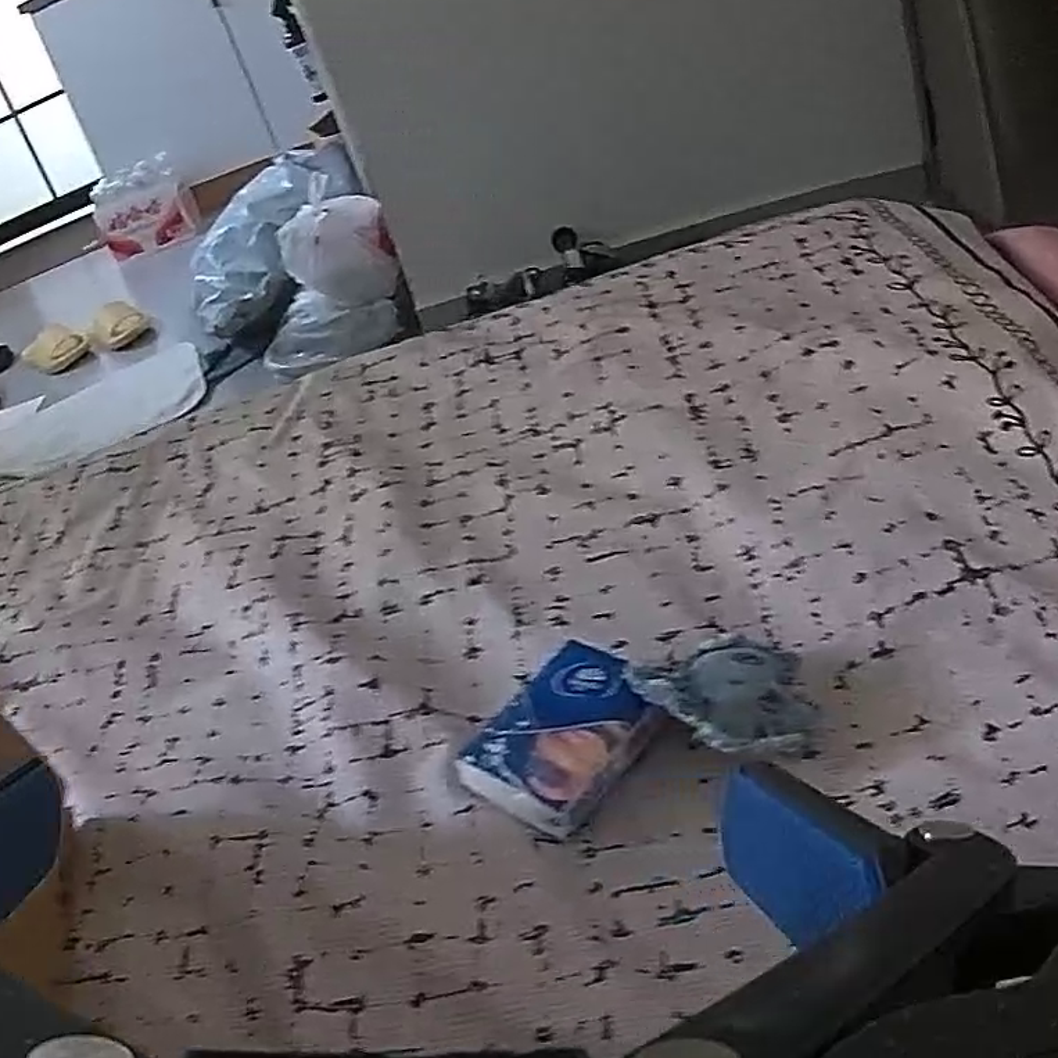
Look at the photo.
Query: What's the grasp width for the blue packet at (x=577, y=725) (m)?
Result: 0.07m
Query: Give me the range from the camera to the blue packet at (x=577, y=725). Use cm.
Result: 37cm
